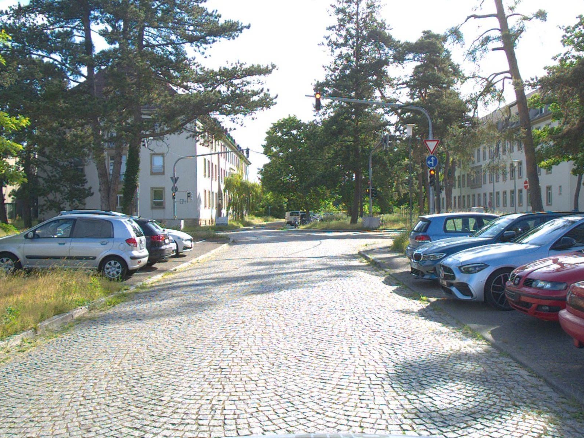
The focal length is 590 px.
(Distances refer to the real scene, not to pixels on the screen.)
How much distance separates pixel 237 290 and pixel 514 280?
219 inches

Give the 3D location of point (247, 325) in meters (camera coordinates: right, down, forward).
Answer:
(-0.61, 1.38, 8.11)

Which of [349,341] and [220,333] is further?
[220,333]

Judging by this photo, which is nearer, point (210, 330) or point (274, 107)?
point (210, 330)

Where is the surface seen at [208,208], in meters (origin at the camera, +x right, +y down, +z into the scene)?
(-9.93, -1.12, 70.21)

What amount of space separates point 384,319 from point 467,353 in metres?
1.87

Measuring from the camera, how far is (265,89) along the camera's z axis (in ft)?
107

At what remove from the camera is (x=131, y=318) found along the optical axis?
30.0 feet

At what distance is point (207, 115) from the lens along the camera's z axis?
32.7m

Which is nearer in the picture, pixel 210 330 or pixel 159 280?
pixel 210 330

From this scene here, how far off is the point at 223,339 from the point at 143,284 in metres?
6.95

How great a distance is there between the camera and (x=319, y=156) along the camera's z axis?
191 ft

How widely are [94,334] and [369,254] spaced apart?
14148 mm

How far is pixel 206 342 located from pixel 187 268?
11.6 meters

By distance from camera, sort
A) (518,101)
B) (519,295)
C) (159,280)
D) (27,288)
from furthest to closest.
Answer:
(518,101), (159,280), (27,288), (519,295)

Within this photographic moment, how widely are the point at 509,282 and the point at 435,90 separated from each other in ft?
163

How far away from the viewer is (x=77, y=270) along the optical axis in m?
11.7

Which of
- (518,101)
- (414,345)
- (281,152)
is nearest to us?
(414,345)

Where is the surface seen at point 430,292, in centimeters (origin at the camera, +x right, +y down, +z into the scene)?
(273, 138, 1156)

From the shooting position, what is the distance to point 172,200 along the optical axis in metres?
63.2

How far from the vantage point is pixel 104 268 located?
12.5 metres

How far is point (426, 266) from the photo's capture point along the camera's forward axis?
1232 centimetres

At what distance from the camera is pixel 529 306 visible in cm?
772
